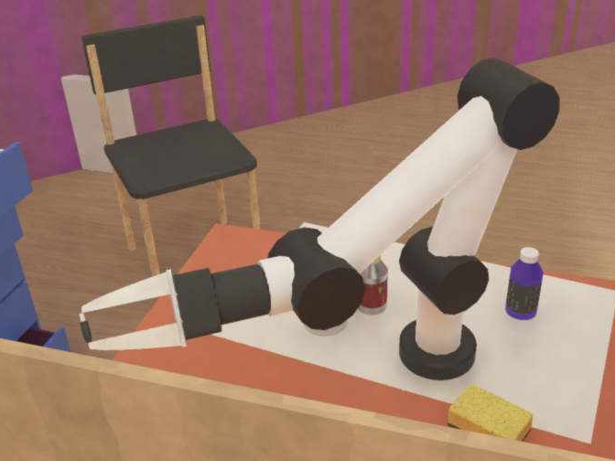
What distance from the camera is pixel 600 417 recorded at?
112.7 cm

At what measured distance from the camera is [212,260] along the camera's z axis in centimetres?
151.5

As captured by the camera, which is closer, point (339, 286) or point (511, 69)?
point (339, 286)

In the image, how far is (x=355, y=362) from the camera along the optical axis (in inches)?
49.23

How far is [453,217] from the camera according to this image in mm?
1089

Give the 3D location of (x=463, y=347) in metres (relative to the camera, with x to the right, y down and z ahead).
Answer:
(0.256, 0.192, 1.219)

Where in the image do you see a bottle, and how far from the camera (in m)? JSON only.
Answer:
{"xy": [374, 288], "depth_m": 1.318}

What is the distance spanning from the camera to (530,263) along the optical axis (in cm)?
127.0

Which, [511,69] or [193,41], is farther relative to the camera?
[193,41]

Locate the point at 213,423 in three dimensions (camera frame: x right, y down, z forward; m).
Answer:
(-0.106, 0.219, 0.851)

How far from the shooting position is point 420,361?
1.197m

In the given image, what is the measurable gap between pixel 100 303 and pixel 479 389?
580 millimetres

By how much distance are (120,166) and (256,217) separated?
492 mm

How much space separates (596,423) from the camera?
111.7 cm

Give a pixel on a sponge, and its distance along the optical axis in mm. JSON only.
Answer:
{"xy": [489, 414], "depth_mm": 1095}

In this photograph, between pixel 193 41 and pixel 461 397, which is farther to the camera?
pixel 193 41

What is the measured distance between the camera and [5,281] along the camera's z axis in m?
2.176

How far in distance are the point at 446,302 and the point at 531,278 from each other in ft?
0.771

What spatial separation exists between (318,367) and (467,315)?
0.966 feet
